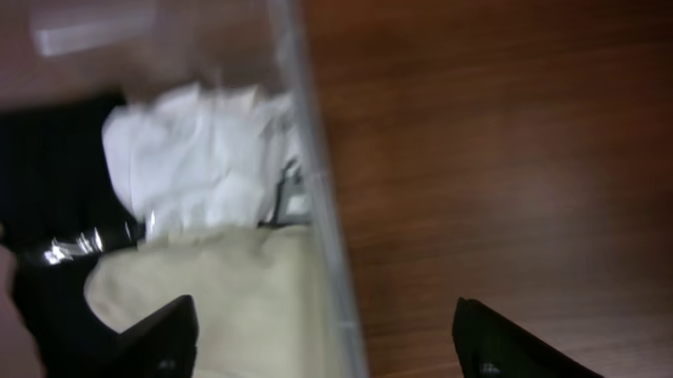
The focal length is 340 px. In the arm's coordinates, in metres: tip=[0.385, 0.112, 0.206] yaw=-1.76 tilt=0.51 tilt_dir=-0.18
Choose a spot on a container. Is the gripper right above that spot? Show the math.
Container: at (85, 46)
Going straight down, the gripper lands at: (334, 264)
Offset right in the image ≈ -0.247 m
Offset up in the image ≈ 0.191 m
Image right, in the arm's axes = (cos(yaw), sin(yaw)) = (cos(-1.76), sin(-1.76)) = (-0.188, -0.982)
Image up, in the arm's axes = (-sin(yaw), cos(yaw)) = (0.982, -0.188)
Move = offset right · image right + offset up · image up = -0.247 · (-0.188, -0.982) + 0.191 · (0.982, -0.188) = (0.234, 0.207) m
Goal = tip + move = (0.385, 0.112) + (0.234, 0.207) = (0.619, 0.319) m
Length of the move = √(0.234² + 0.207²) = 0.312 m
Lined up (within 0.02 m)? 0.312 ≥ 0.02, so no
